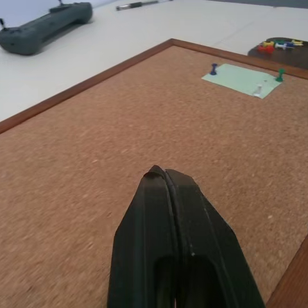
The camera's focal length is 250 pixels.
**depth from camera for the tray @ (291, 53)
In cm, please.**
The camera sees the tray @ (291, 53) at a depth of 33.1 centimetres.

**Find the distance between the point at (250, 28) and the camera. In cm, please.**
The distance from the camera to the point at (250, 28) is 44.5 centimetres.

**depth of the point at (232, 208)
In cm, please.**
Measured from the camera, the point at (232, 208) is 16.4 centimetres away.

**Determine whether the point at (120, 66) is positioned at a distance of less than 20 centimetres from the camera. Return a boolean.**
False

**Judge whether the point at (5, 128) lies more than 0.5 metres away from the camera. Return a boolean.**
False

